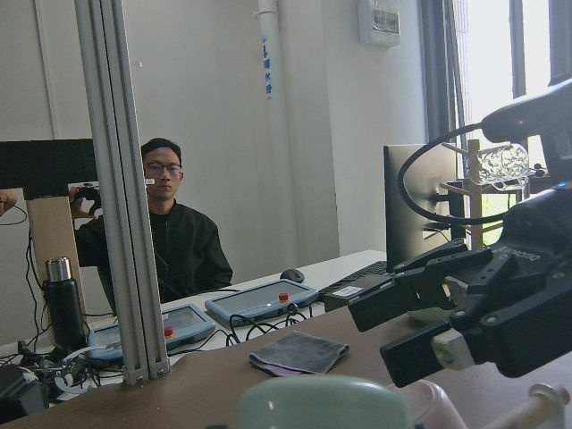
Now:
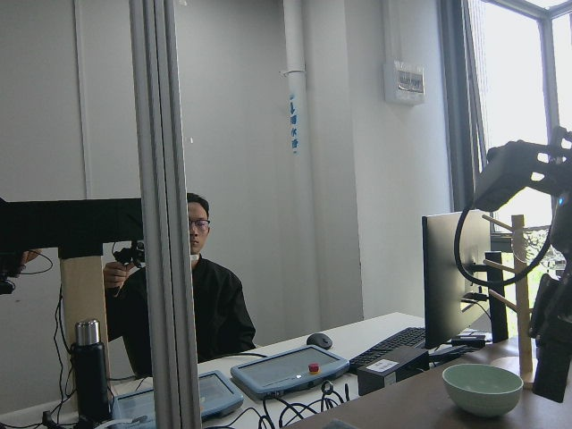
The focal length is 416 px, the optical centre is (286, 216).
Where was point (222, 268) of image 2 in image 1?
[197, 213]
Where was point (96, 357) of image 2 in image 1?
[68, 293]
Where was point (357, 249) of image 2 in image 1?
[333, 193]
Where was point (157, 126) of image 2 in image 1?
[102, 42]
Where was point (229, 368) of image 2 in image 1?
[203, 302]
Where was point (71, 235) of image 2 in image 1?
[35, 174]
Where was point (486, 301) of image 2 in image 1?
[448, 230]
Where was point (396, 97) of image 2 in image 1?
[371, 38]
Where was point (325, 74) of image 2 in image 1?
[298, 14]
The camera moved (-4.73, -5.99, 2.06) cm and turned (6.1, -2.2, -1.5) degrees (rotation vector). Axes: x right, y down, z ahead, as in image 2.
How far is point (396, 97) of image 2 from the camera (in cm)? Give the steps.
In image 1: (371, 38)
Lens distortion: small
With the camera's turn undone = (371, 38) rotated by (-6.1, 2.2, 1.5) degrees = (388, 89)
Parallax in x = 388 - 396 = -8 px, too small to triangulate
Depth ≈ 266.1 cm
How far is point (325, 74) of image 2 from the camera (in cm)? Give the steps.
In image 1: (298, 14)
Lens distortion: small
With the camera's turn undone = (298, 14) rotated by (-6.1, 2.2, 1.5) degrees = (318, 66)
Parallax in y = 66 - 74 = -8 px, too small to triangulate
Depth ≈ 261.0 cm
